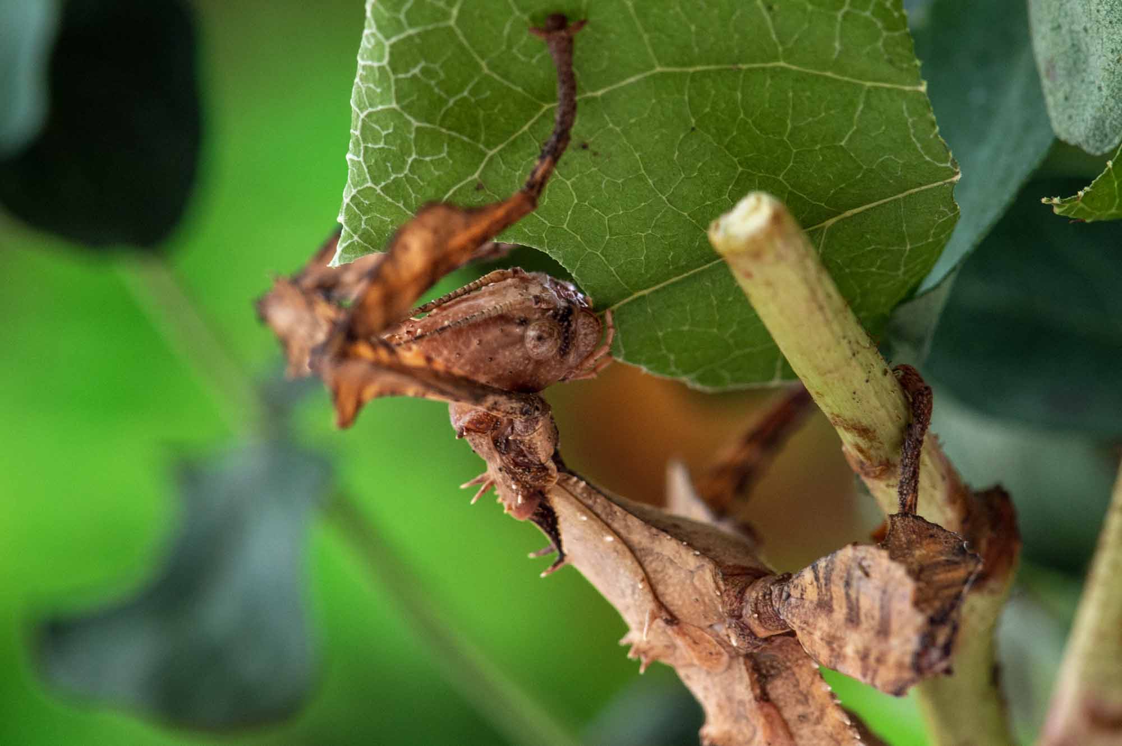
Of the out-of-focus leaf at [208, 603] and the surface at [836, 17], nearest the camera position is the surface at [836, 17].
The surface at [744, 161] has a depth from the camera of 8.9 centimeters.
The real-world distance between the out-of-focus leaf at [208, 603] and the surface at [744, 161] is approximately 9.4 centimeters.
